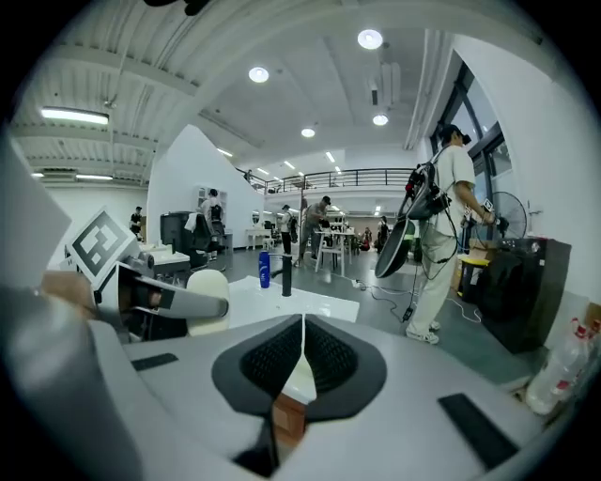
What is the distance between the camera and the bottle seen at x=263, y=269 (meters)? 0.649 meters
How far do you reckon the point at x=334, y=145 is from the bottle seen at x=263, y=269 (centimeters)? 700.5 centimeters
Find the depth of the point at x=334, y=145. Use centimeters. 563.6 centimeters
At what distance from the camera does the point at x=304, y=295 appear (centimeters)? 60.4 centimeters
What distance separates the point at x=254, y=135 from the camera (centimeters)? 549.9 centimeters
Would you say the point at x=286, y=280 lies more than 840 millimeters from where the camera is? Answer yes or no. no
